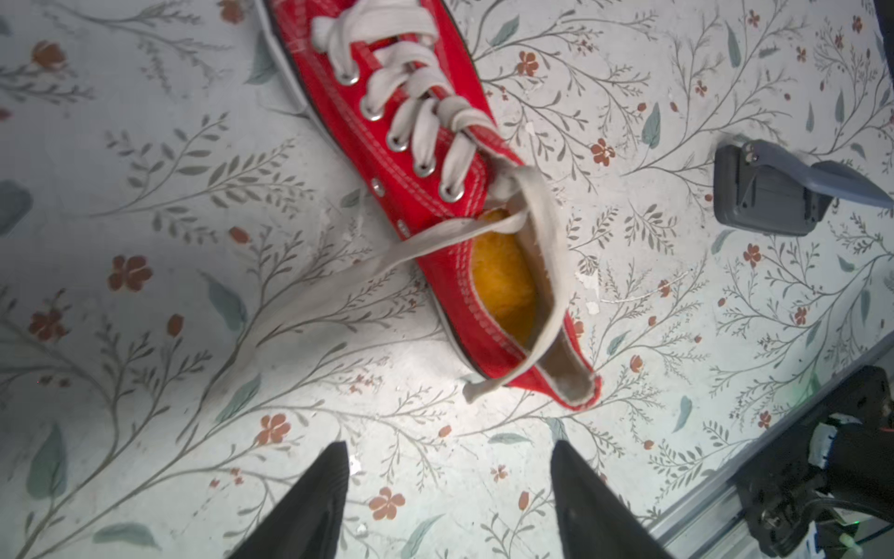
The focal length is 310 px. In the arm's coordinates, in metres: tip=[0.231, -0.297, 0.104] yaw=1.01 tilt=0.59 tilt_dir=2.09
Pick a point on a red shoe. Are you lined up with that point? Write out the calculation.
Red shoe: pixel (377, 66)
Going straight down, the gripper lands at: (400, 380)
Error right in the image: about -0.019 m
Error up in the image: about 0.131 m
Image right, in the arm's axes = (cos(yaw), sin(yaw)) = (cos(1.01), sin(1.01)) = (0.532, 0.847)
Image up, in the arm's axes = (-sin(yaw), cos(yaw)) = (-0.847, 0.532)
Move = error right * image right + error up * image up = -0.019 * (0.532, 0.847) + 0.131 * (-0.847, 0.532) = (-0.121, 0.054) m
Target = tip + move = (0.231, -0.297) + (-0.121, 0.054) = (0.110, -0.243) m
Length of the move = sqrt((-0.121)^2 + 0.054^2) = 0.133 m
Lined up (within 0.02 m)? 0.133 >= 0.02, so no
